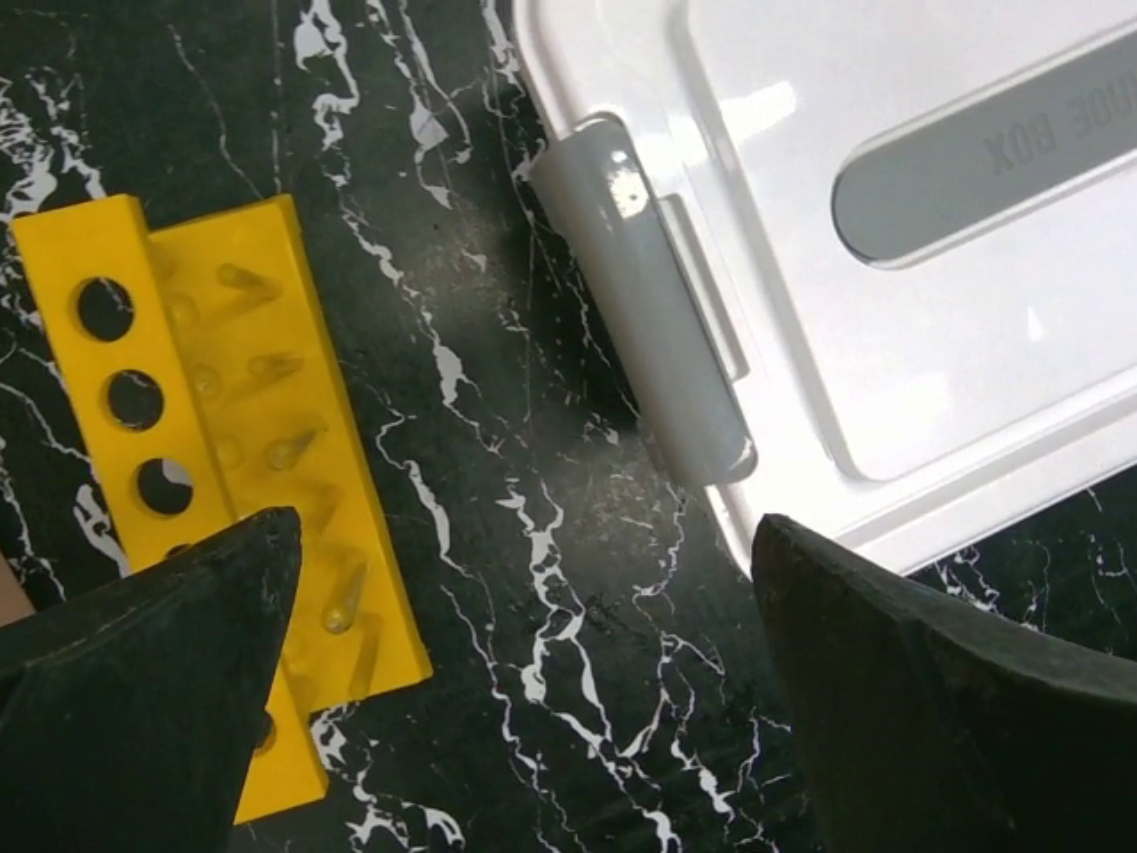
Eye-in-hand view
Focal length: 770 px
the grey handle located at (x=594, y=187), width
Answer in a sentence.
Edge to edge, the grey handle located at (x=594, y=187) spans 25 mm.
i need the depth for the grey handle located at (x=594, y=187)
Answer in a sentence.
From where the picture was taken, the grey handle located at (x=594, y=187) is about 210 mm away.
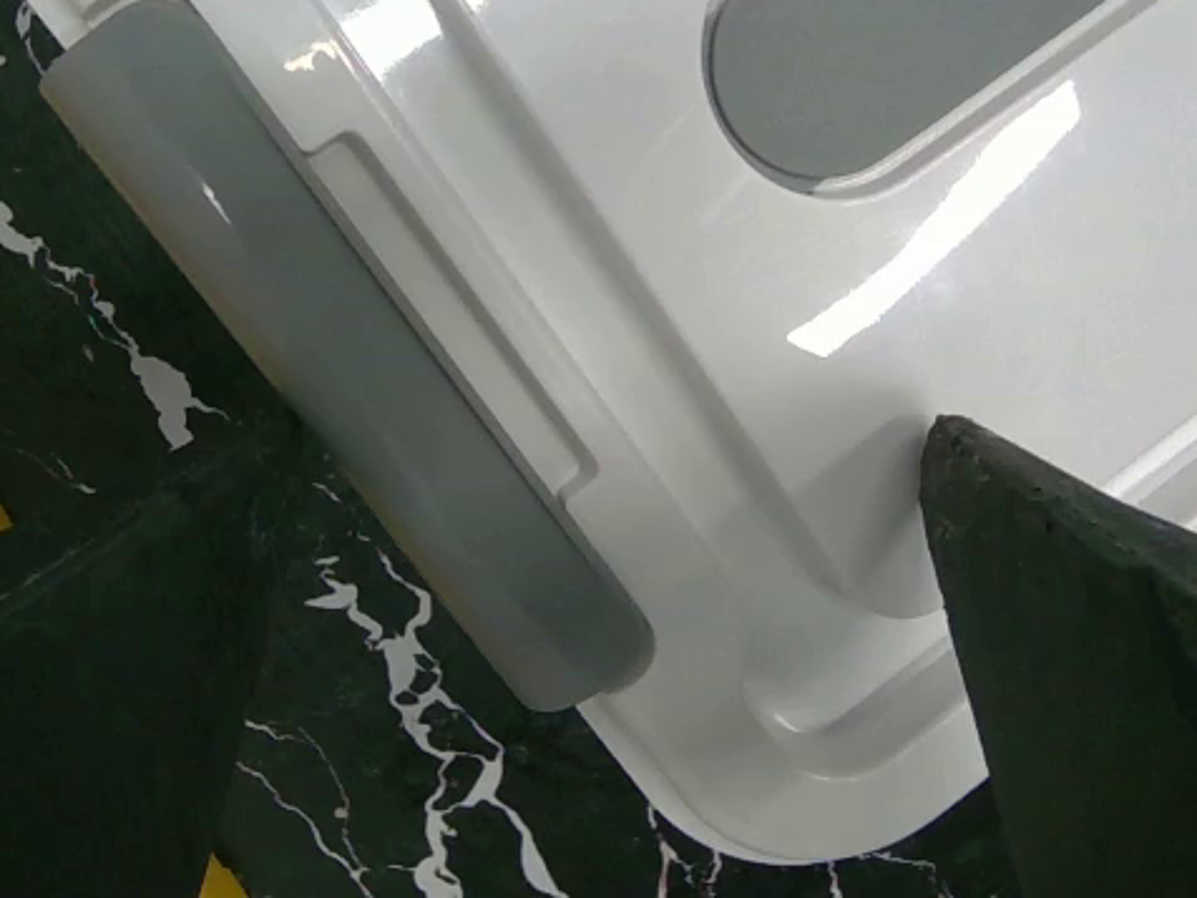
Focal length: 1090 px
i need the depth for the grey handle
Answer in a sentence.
From where the picture was taken, the grey handle is about 130 mm away.
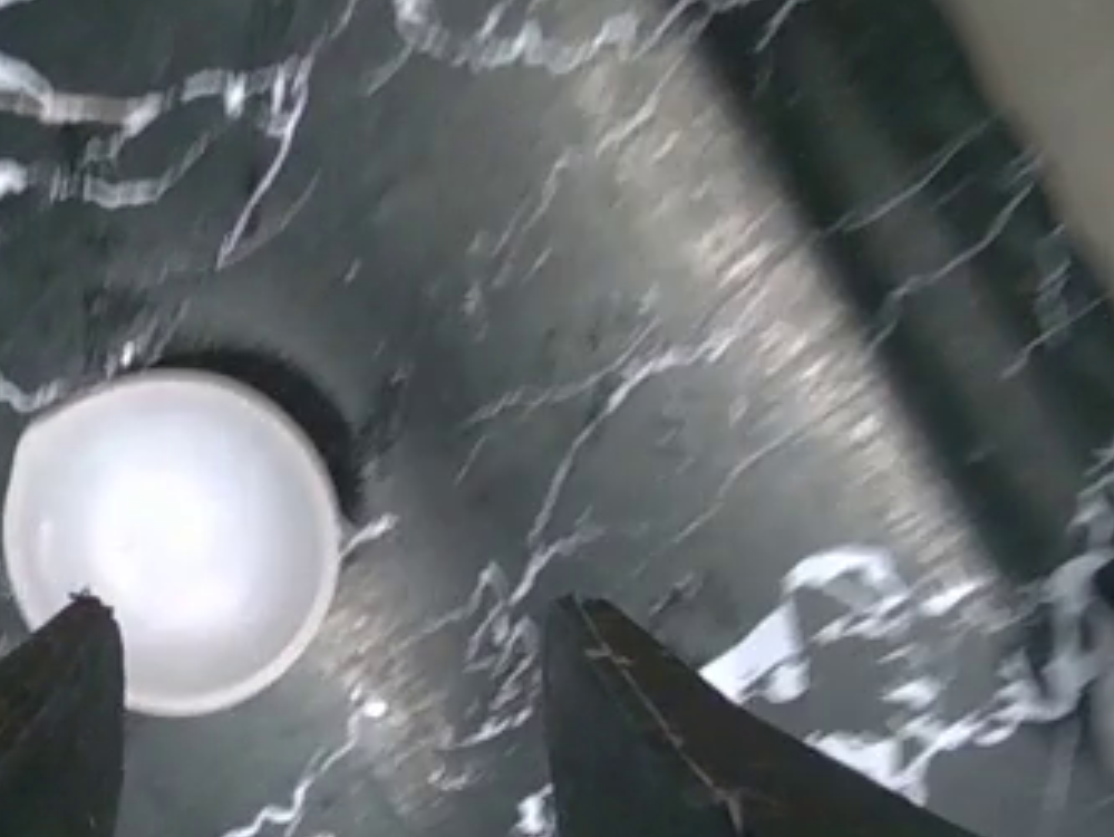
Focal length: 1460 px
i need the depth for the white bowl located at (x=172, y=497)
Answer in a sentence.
From where the picture was taken, the white bowl located at (x=172, y=497) is about 281 mm away.
